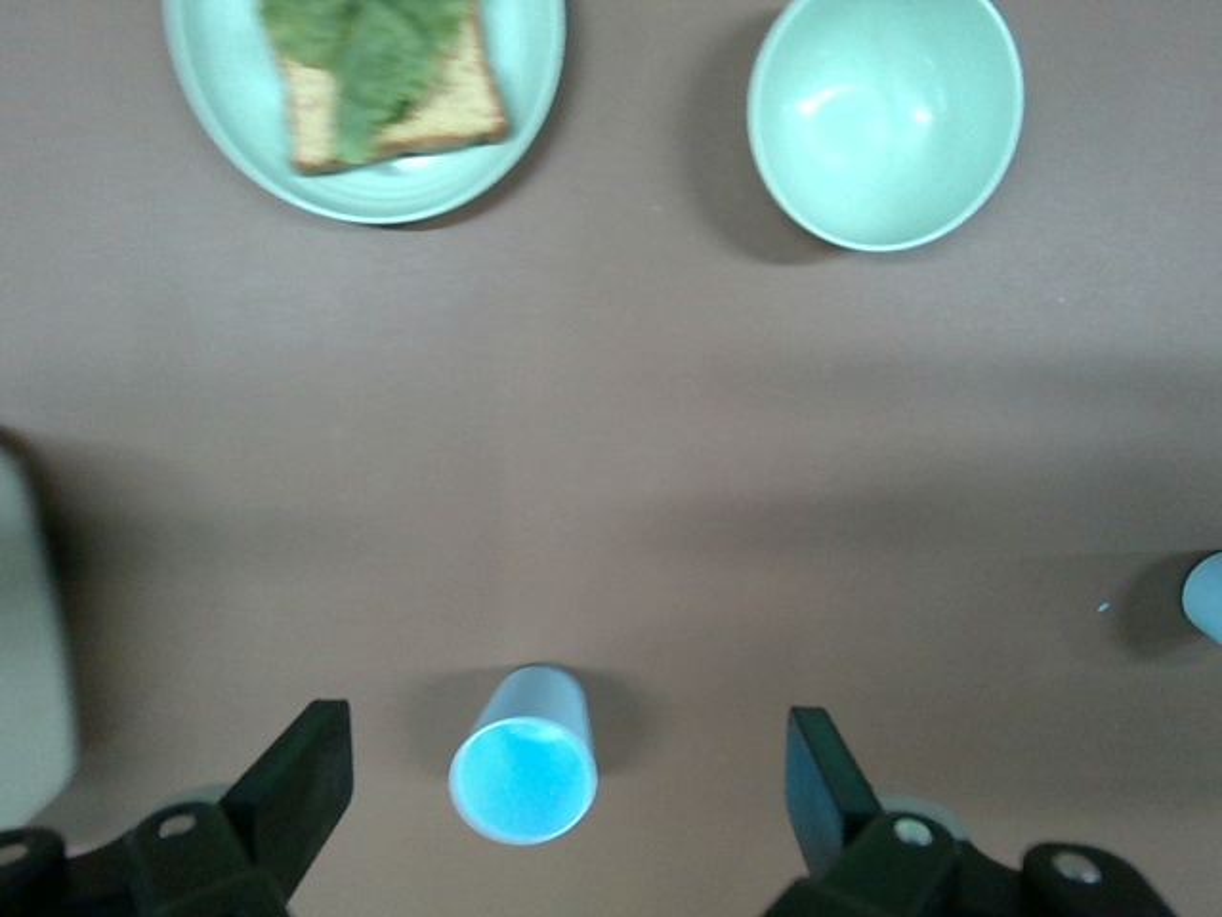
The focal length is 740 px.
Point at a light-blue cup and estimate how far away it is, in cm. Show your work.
Position in the image: (524, 774)
Edge pixels: (488, 835), (581, 689)
Span in pixels = sqrt((581 - 488)**2 + (835 - 689)**2) = 173 px
Real span ~ 9.9 cm
Distance from the camera = focal length * real span / span in pixels = 740 * 9.9 / 173 = 42.3 cm
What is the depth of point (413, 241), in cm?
42.2
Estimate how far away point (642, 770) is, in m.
0.496
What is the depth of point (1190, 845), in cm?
51.8
